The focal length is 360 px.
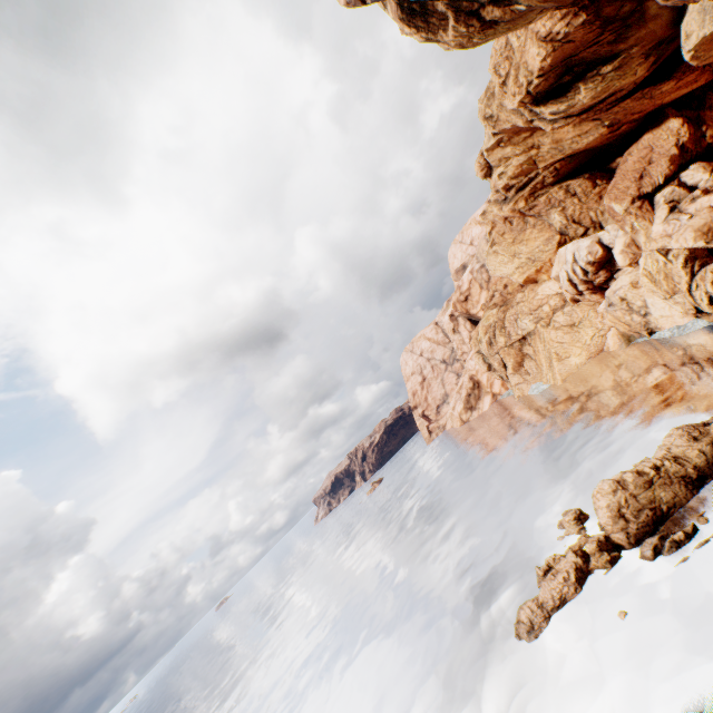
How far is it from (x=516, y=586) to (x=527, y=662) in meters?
5.81

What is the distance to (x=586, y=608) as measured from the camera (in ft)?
60.4

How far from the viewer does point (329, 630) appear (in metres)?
45.9

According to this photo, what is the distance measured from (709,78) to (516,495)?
140 ft

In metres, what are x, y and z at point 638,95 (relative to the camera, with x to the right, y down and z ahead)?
(24.81, -22.95, 31.31)

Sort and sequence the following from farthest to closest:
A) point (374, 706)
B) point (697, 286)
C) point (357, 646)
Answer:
point (357, 646) > point (697, 286) > point (374, 706)

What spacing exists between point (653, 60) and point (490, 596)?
42.6 m

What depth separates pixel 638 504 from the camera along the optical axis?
19.5 m

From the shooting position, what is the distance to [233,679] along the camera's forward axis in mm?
64875

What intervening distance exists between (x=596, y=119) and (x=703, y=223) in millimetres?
15178

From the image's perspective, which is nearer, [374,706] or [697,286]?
[374,706]

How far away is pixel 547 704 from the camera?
52.4 feet

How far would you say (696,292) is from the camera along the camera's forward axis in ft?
95.8

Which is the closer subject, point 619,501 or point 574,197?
point 619,501

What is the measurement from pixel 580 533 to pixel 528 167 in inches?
1768

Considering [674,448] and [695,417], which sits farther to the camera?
[695,417]

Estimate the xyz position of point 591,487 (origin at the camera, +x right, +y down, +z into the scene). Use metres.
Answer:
(17.40, 9.71, 26.45)

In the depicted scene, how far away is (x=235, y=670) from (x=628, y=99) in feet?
339

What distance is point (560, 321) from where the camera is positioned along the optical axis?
185 ft

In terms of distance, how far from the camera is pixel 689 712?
12000 millimetres

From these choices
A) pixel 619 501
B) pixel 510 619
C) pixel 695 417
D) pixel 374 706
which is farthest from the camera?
pixel 374 706

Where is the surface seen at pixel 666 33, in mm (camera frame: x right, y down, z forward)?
(22207, -23084, 25516)

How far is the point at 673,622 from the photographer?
1462cm
